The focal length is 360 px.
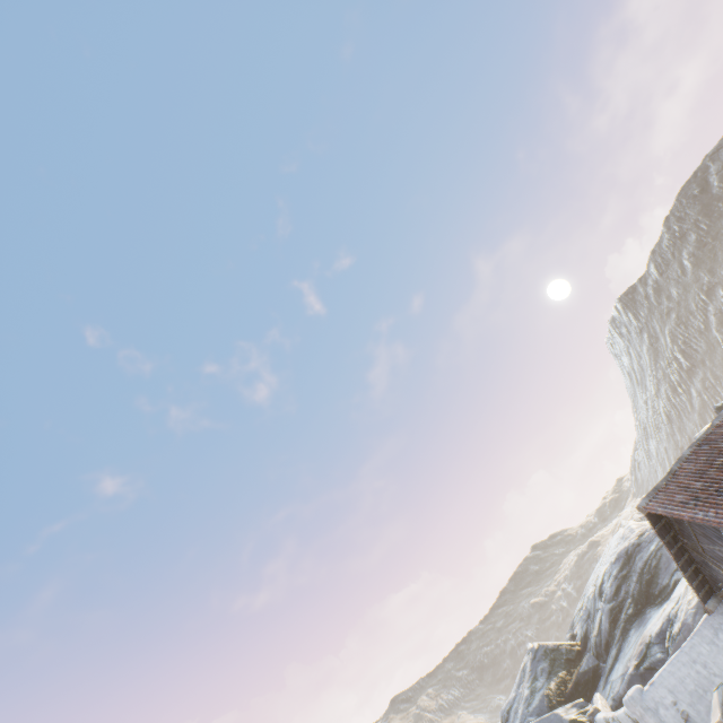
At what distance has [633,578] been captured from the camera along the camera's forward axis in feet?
79.3

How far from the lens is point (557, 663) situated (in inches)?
979

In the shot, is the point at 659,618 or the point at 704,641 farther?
the point at 659,618

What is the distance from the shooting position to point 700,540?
1184 centimetres

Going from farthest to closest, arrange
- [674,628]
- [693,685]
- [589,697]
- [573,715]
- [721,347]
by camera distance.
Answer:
[721,347], [589,697], [573,715], [674,628], [693,685]

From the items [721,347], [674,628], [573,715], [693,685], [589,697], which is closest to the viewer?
[693,685]

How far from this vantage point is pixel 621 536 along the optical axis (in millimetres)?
28516

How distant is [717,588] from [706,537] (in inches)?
94.8

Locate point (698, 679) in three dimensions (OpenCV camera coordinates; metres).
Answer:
(10.95, 10.33, 11.74)

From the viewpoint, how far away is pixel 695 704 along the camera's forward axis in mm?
11453

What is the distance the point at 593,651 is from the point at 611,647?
81.5 inches

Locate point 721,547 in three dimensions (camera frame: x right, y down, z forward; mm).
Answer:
(11275, 5823, 11328)

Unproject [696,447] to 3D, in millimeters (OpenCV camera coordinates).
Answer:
(12313, 3177, 13289)

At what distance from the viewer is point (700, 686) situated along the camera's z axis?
38.2 ft

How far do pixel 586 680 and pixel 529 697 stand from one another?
3732 millimetres

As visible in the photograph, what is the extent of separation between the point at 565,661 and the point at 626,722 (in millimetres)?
15204

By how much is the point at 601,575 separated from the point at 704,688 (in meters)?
18.0

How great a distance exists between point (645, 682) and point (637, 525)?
12.4 meters

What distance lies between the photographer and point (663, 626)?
1861 centimetres

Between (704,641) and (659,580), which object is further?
(659,580)

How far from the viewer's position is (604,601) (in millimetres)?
24703

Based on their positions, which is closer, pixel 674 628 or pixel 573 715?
pixel 674 628

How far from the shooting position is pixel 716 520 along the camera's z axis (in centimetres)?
1030
